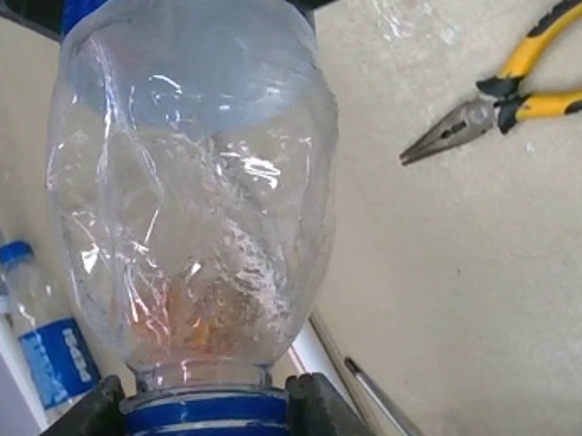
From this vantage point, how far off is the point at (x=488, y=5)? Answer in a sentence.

The estimated depth of the point at (x=488, y=5) from the camera is 16.7 inches.

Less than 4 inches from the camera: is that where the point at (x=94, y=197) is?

No.

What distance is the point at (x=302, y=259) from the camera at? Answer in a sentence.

From the viewpoint of this photo, the point at (x=302, y=259) is 5.4 inches away.

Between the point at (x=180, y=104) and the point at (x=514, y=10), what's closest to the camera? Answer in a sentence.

Checking the point at (x=180, y=104) against the point at (x=514, y=10), the one with less depth is the point at (x=180, y=104).

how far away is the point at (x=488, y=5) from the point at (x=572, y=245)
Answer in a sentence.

Taking depth into account, the point at (x=572, y=245) and the point at (x=488, y=5) are 5.7 inches apart.

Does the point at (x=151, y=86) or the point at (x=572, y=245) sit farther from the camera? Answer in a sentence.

Of the point at (x=151, y=86) and the point at (x=572, y=245), the more remote from the camera is the point at (x=572, y=245).

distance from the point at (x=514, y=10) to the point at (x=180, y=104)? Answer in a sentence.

The actual distance between the point at (x=514, y=10) and the point at (x=180, y=104) is close to 13.2 inches.

